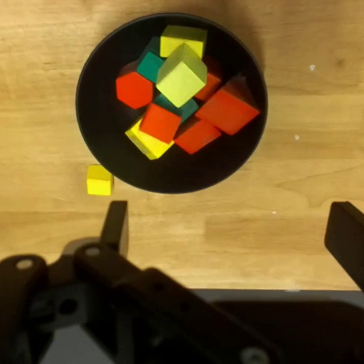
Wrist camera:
Tell me: point [21, 299] or point [242, 158], which is nearer the camera?
Point [21, 299]
I need the actual distance from point [279, 308] to the pale yellow cube located at [180, 86], not the on-screen one.
24.5 cm
Work out how far the green cube located at [149, 67] is from the red cube located at [134, 91].
3.1 cm
Is the pale yellow cube located at [180, 86] less than 60 cm from the camera?
Yes
Which is the closer of the two, the red cube located at [134, 91] or point [15, 242]?
The red cube located at [134, 91]
What depth does the camera see the green cube located at [149, 67] at?
33.5 cm
How far is point [15, 242] located from point [137, 108]?
27.7 cm
Find how much deeper point [137, 108] is than point [279, 308] in this image.
30.2 cm
